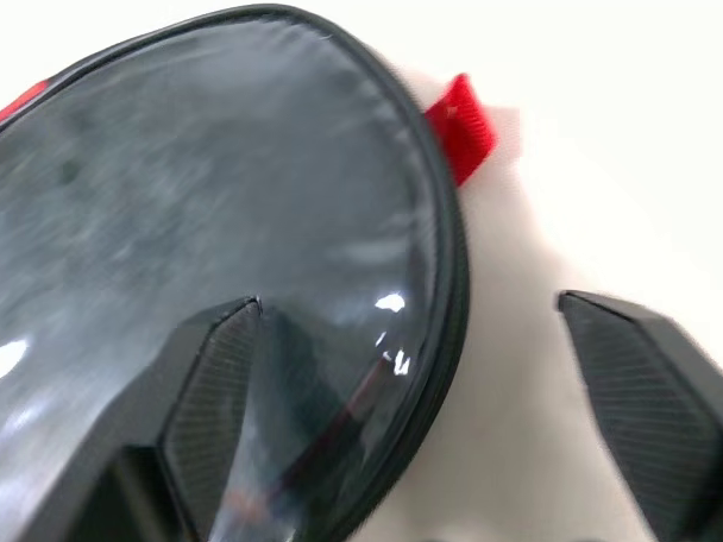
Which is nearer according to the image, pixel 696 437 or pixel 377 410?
pixel 696 437

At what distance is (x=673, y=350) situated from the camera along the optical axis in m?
0.07

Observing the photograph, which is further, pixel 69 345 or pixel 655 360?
pixel 69 345

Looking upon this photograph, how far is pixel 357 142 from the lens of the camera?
12.0cm

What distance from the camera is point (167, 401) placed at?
2.49 inches

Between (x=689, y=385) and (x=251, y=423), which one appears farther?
(x=251, y=423)

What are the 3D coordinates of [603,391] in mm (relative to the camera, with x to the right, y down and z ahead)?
(44, 22, 84)

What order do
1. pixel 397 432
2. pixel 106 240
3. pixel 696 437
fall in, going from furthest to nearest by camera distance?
pixel 106 240
pixel 397 432
pixel 696 437

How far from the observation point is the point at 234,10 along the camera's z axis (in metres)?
0.15

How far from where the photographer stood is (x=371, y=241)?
4.23 inches

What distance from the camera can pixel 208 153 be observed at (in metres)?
0.14

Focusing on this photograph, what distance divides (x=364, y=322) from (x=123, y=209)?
0.08 metres

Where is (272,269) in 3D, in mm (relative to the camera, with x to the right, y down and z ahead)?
(-22, 0, 115)

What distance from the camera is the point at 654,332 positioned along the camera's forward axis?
75 millimetres

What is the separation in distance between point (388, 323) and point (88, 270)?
0.09 m

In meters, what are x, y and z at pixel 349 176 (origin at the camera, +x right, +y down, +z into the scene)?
(-0.003, -0.024, 0.117)

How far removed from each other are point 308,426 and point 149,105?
114 millimetres

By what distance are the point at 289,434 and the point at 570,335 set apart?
0.06m

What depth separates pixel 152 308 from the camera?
0.12m

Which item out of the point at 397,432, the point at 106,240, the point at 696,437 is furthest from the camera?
the point at 106,240

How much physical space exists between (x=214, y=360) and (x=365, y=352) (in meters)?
0.03

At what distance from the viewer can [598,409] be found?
86 millimetres

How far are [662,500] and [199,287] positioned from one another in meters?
0.10
